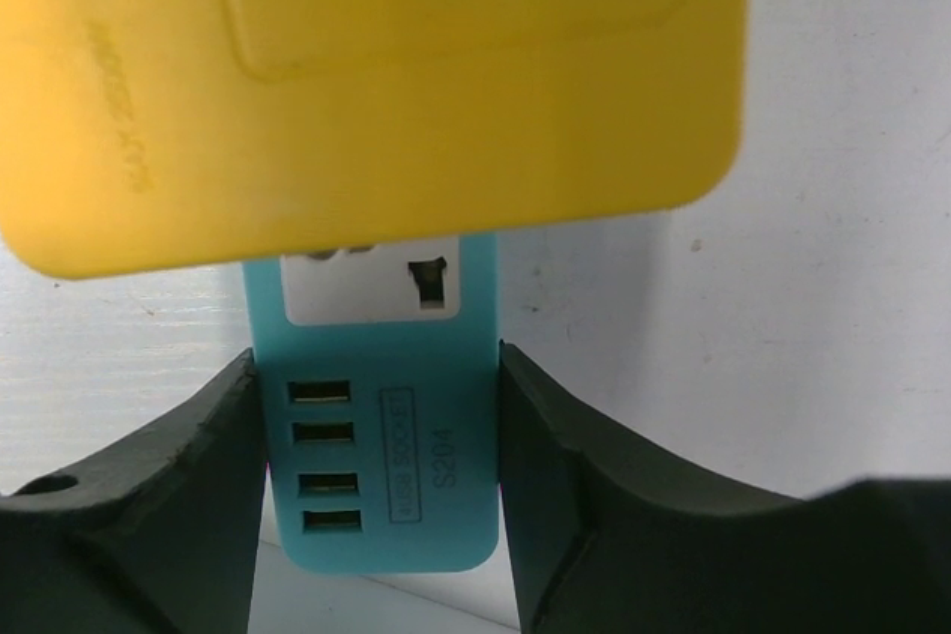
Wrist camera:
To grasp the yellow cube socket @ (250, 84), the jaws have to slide left.
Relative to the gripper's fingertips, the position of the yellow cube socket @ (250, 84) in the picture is higher.
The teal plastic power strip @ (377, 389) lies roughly 2.5 cm from the fingertips.
